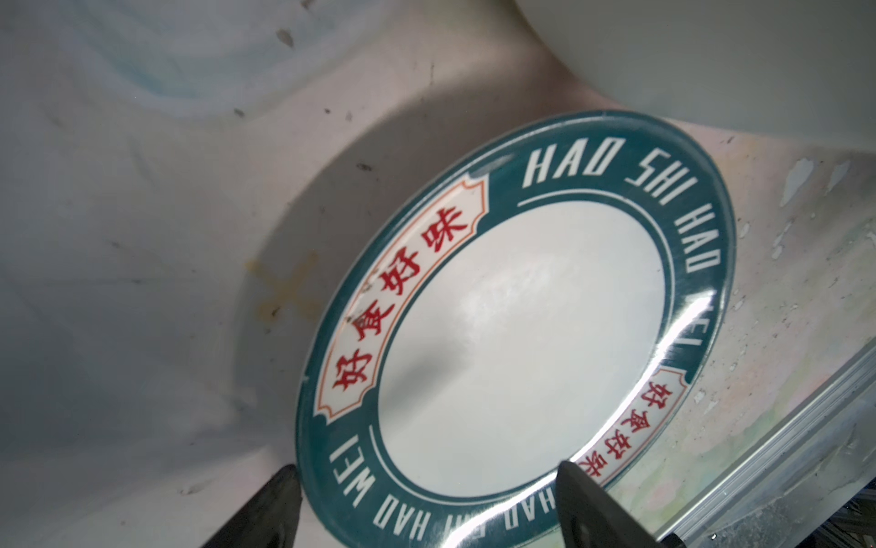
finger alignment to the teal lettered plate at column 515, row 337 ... right by 0.04 meters / up by 0.02 meters
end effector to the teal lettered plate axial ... 0.04 meters
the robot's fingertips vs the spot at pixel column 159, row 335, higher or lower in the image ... lower
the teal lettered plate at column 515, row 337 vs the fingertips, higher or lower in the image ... higher
